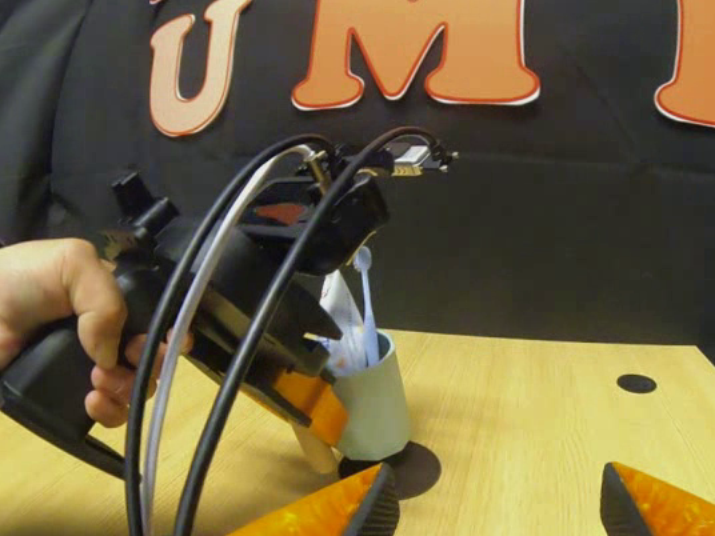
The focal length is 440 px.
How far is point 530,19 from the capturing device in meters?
0.465

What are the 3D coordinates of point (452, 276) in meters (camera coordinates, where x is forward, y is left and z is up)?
(0.661, -0.148, -0.015)

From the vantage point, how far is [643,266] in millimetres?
521

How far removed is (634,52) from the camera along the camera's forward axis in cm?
42.1

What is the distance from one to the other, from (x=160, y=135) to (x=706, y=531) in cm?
102.0

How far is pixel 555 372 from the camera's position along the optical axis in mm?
521

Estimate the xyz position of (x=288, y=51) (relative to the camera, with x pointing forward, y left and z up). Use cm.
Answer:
(63.8, 14.5, 40.4)

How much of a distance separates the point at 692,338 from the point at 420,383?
0.443 m

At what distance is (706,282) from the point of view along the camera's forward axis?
0.480 m

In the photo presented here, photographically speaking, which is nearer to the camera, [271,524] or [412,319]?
[271,524]

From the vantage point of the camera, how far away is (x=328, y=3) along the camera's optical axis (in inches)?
22.67

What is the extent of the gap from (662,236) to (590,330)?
0.673ft

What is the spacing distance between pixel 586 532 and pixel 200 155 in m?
0.880

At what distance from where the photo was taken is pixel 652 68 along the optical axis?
0.416 metres

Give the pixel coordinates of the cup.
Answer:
(375, 411)

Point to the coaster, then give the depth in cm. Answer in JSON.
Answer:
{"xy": [416, 464], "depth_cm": 35.4}

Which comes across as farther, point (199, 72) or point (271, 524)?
point (199, 72)

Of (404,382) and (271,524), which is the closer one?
(271,524)

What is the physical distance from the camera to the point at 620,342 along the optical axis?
579mm
